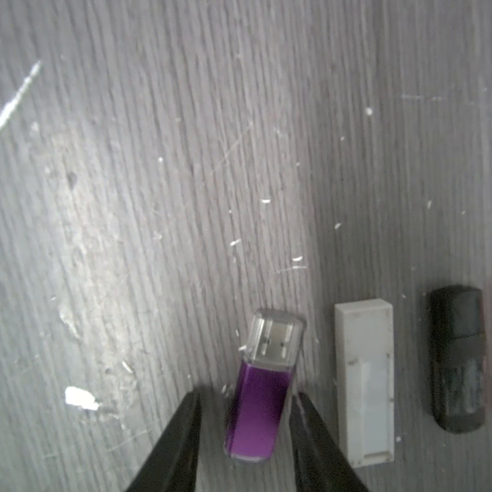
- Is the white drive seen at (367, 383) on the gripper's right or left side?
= right
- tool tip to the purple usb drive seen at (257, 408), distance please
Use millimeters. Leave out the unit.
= 5
